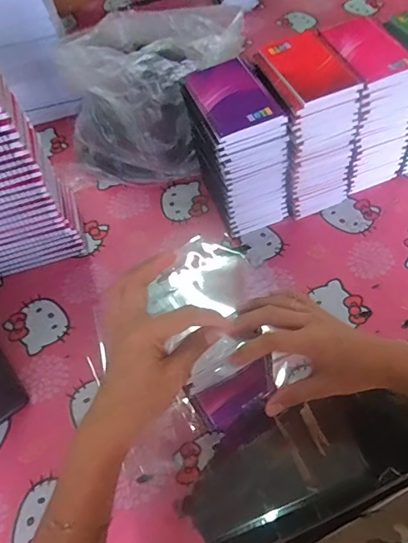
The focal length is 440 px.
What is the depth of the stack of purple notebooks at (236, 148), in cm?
62.1
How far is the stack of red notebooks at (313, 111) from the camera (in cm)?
63.4
